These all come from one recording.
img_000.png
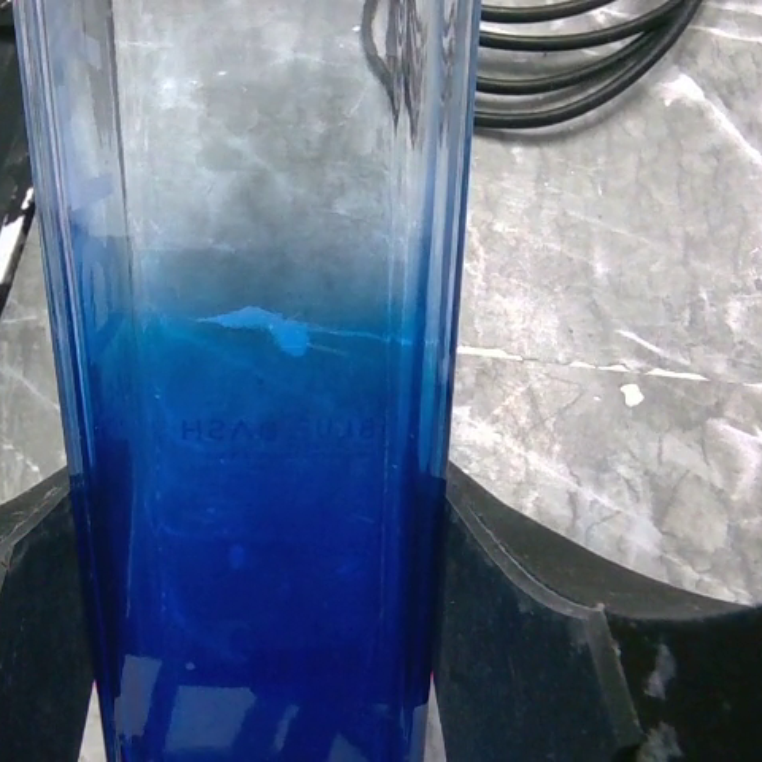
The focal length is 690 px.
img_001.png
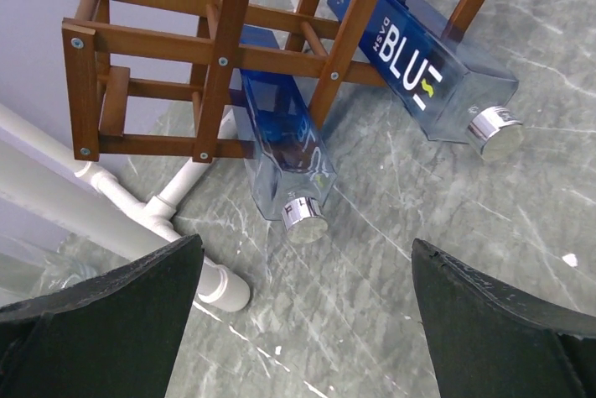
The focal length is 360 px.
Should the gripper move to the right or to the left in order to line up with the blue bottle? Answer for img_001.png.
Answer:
Right
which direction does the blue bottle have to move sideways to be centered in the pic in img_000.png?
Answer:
Right
